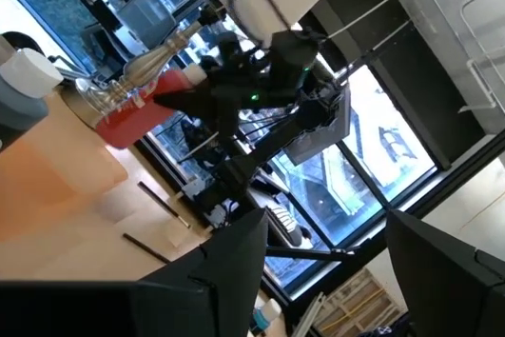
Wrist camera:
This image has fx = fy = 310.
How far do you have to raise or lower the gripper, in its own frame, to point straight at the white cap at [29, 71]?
4.7 cm up
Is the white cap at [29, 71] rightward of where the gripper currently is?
No
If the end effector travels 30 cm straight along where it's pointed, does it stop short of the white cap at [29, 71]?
No
